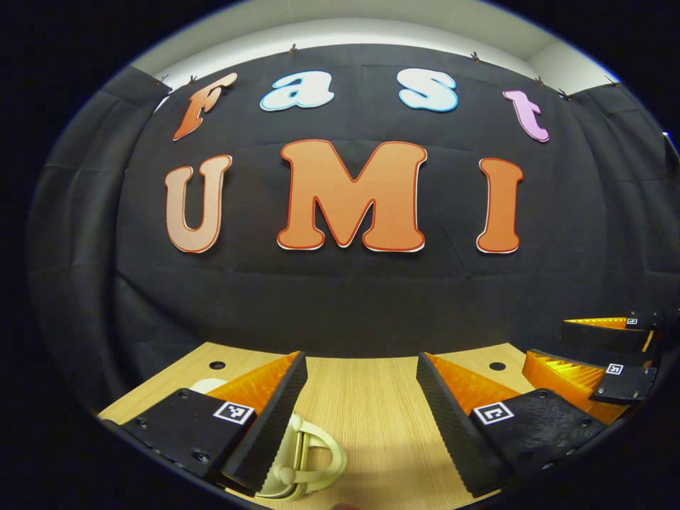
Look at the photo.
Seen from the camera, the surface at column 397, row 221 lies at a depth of 586 mm.
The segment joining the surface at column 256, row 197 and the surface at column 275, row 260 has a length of 212 mm.
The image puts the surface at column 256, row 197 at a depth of 599 mm.
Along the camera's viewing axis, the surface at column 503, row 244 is 565 mm out.
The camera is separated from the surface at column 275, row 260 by 627 mm.
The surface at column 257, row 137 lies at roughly 569 mm from the camera.
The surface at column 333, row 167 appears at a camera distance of 571 mm.
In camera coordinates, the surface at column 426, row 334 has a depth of 647 mm.
